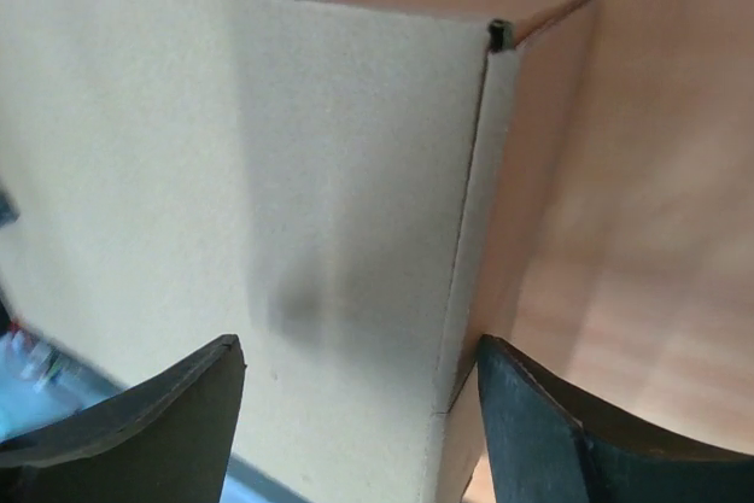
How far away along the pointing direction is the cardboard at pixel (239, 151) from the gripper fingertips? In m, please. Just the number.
0.025
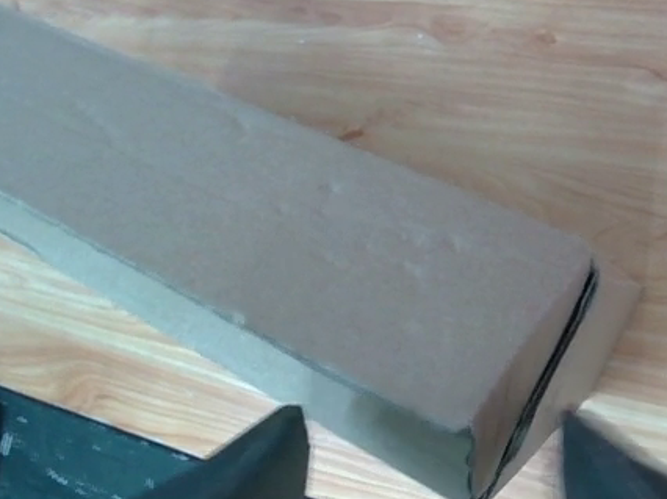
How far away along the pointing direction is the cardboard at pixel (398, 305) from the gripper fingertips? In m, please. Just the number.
0.025
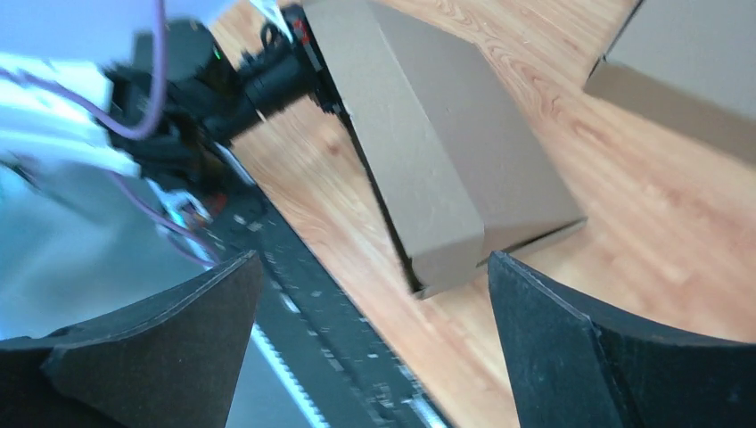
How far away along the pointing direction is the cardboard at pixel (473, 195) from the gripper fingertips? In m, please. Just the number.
0.112
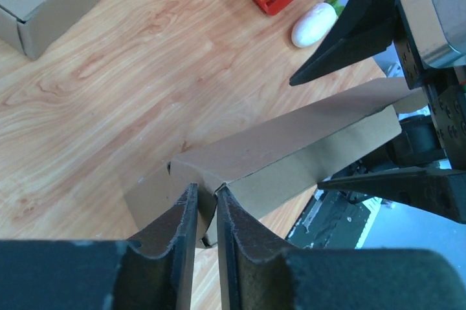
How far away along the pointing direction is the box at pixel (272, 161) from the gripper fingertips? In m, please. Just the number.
0.023
